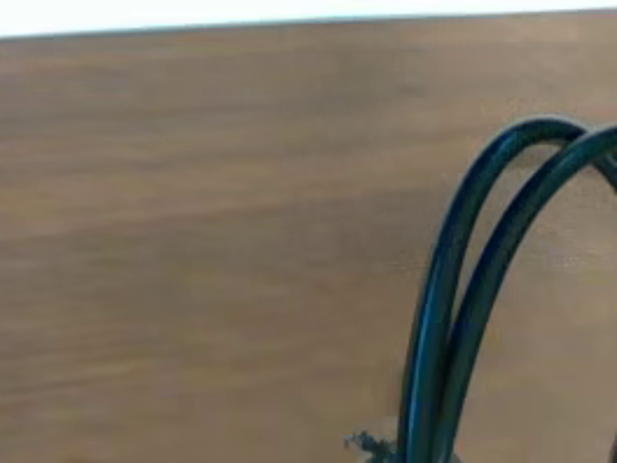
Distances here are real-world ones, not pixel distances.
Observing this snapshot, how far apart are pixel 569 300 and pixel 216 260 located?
207 millimetres

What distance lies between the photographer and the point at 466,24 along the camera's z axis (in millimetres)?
551

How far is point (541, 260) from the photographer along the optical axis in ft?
1.475

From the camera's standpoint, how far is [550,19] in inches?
22.10

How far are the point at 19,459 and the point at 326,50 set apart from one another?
0.312 meters

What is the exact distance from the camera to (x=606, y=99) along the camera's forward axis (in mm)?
523

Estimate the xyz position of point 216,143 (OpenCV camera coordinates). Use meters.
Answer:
(-0.055, -0.054, 0.483)

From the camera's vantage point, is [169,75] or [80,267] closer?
[80,267]

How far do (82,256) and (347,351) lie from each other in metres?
0.154

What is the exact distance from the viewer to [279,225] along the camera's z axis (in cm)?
45.5

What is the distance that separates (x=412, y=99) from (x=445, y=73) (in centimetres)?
3.5

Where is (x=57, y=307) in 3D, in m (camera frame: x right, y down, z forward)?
(-0.129, 0.040, 0.423)

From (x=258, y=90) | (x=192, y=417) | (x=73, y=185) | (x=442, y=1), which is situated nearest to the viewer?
(x=192, y=417)

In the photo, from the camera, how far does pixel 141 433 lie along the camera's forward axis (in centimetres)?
39.0

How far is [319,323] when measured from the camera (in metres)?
0.423

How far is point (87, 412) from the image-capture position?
39.5cm

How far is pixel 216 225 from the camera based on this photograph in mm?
453

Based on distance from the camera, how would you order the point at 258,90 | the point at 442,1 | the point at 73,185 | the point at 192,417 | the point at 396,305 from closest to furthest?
the point at 192,417 → the point at 396,305 → the point at 73,185 → the point at 258,90 → the point at 442,1

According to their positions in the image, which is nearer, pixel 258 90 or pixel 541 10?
pixel 258 90

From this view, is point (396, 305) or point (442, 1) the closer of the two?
point (396, 305)

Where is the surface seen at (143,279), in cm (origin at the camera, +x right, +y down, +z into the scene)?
(-8.7, 2.6, 43.3)

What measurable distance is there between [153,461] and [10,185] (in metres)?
0.182

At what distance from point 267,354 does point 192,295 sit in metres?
0.053
